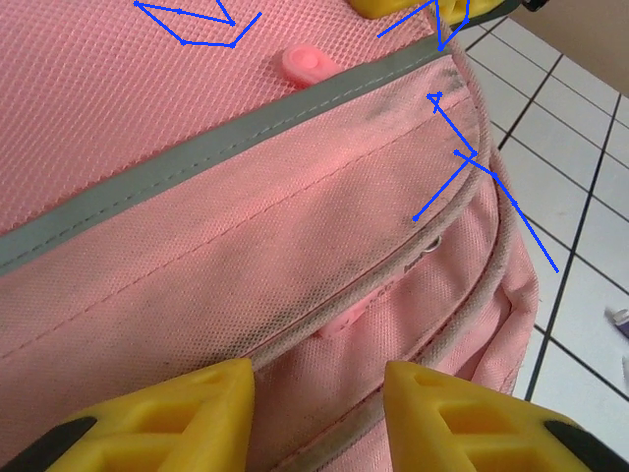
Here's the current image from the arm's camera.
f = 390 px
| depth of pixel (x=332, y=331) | 110 mm. |
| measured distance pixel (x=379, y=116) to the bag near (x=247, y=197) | 47 mm. |
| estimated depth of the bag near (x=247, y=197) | 106 mm. |
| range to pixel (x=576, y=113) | 480 mm. |
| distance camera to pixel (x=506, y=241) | 120 mm. |
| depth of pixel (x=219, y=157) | 109 mm. |
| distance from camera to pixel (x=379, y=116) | 117 mm. |
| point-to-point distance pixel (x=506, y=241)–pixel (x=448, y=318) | 30 mm. |
